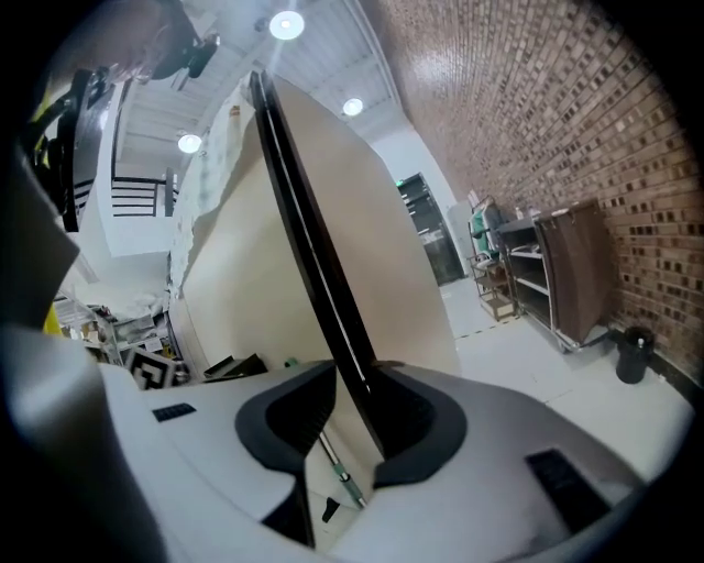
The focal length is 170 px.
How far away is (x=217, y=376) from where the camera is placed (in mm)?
266

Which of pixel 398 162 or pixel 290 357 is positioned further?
pixel 398 162

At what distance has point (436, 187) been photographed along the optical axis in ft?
11.282

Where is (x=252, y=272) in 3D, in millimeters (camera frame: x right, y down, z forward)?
(-197, -13, 295)

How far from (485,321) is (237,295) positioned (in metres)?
2.427

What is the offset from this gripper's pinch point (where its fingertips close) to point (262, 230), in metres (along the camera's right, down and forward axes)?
(-0.153, -0.139, 0.159)

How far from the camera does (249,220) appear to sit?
0.279m

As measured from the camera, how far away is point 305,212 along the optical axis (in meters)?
0.244

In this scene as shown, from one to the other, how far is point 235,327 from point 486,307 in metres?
2.668

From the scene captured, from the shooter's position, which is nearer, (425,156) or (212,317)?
(212,317)

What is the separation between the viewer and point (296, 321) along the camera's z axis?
0.863ft

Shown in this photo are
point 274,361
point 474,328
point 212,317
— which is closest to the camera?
point 274,361

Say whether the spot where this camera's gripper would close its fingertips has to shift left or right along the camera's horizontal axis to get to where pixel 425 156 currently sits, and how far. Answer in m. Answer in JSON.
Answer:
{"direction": "right", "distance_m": 1.813}

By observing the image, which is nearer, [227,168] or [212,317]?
[227,168]

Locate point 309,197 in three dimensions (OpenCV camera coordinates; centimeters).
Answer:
(-7.0, -13.2, 24.7)

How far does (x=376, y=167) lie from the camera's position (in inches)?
29.38

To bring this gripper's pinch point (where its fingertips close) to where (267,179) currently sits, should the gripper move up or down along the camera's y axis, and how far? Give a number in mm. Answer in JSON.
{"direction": "up", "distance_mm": 226}

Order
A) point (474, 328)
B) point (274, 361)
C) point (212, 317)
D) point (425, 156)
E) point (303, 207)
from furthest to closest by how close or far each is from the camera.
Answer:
point (425, 156) > point (474, 328) > point (212, 317) > point (274, 361) > point (303, 207)

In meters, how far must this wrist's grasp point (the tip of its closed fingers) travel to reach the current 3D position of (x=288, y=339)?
0.212

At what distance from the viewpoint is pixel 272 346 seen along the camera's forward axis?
30.6 centimetres

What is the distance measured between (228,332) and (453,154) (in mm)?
3825

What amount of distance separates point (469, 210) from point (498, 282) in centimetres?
186.4

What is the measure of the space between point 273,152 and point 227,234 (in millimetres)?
210

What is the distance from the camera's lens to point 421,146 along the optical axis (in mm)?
3380

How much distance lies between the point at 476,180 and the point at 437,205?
1.429 meters

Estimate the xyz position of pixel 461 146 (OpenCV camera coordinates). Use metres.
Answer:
(1.752, -2.140, 1.964)

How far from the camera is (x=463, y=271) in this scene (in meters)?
3.424
